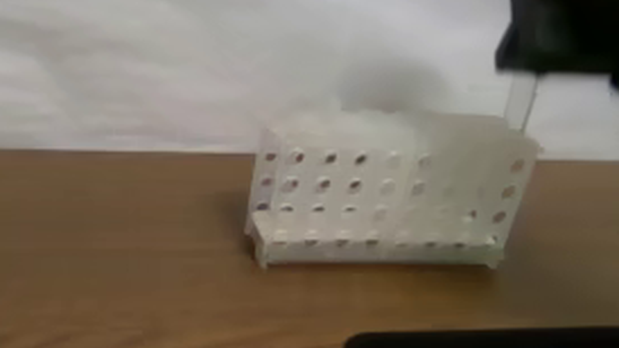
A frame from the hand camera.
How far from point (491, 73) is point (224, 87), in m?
About 0.246 m apart.
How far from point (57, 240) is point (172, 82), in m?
About 0.197 m apart.
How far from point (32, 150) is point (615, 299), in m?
About 0.459 m apart.
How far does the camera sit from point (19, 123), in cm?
I'd say 59.3 cm.
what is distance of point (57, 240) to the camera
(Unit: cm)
47.7 cm, roughly.
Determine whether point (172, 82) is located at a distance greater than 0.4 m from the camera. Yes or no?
Yes.
